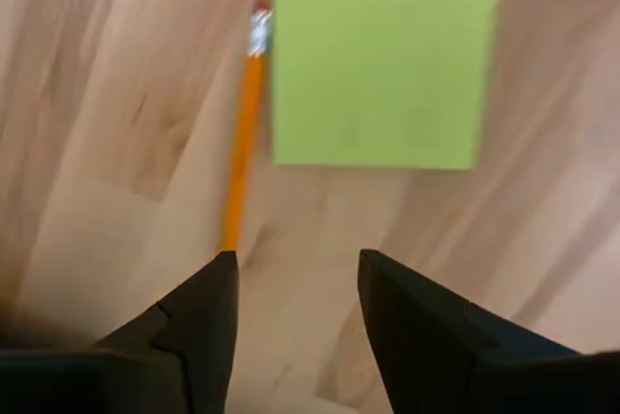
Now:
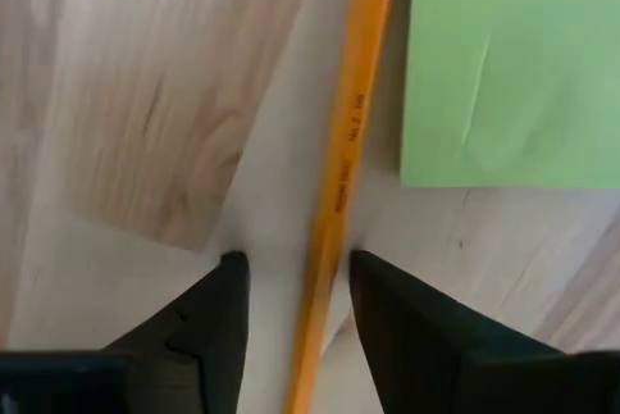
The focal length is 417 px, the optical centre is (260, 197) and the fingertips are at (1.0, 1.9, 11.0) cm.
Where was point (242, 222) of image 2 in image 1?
[185, 184]
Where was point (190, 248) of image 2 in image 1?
[154, 198]
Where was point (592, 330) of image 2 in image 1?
[414, 256]
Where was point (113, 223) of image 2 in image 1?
[108, 180]
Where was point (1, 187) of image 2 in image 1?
[44, 155]
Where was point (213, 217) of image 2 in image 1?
[169, 177]
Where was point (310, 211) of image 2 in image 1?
[224, 178]
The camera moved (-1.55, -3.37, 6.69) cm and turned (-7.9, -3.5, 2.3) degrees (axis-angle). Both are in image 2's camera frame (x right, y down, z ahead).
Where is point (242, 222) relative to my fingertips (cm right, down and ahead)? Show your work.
In image 1: (185, 184)
Lens distortion: small
Without the rotation = (185, 184) rotated by (7.9, 3.5, -2.3) degrees = (209, 129)
Parallax in y = 129 - 222 = -93 px
Pixels from centre = 129 - 197 = -68 px
Depth = (focal length * move down - pixels from centre * move ahead) / parallax = (417 * (-3.37) - (-68) * 6.69) / (-93) = (-1405.29 - (-454.92)) / (-93) = -950.37 / (-93) = 10.2 cm
Right of the camera = (x - centre x) * depth / focal length = (242 - 260) * 10.2 / 417 = -0.4 cm
Down from the camera = (y - centre y) * depth / focal length = (222 - 197) * 10.2 / 417 = 0.6 cm
Offset = (right, down, depth) - fingertips = (-0.4, 0.6, 10.2) - (1.0, 1.9, 11.0) = (-1.4, -1.3, -0.8) cm
Between the fingers? maybe
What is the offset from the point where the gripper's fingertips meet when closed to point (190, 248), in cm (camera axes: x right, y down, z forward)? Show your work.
In image 1: (154, 198)
Lens distortion: small
Without the rotation = (154, 198) rotated by (7.9, 3.5, -2.3) degrees = (179, 144)
Parallax in y = 144 - 248 = -104 px
Pixels from centre = 144 - 197 = -53 px
Depth = (focal length * move down - pixels from centre * move ahead) / parallax = (417 * (-3.37) - (-53) * 6.69) / (-104) = (-1405.29 - (-354.57)) / (-104) = -1050.72 / (-104) = 10.1 cm
Right of the camera = (x - centre x) * depth / focal length = (190 - 260) * 10.1 / 417 = -1.7 cm
Down from the camera = (y - centre y) * depth / focal length = (248 - 197) * 10.1 / 417 = 1.2 cm
Offset = (right, down, depth) - fingertips = (-1.7, 1.2, 10.1) - (1.0, 1.9, 11.0) = (-2.7, -0.7, -0.9) cm
Between the fingers? maybe
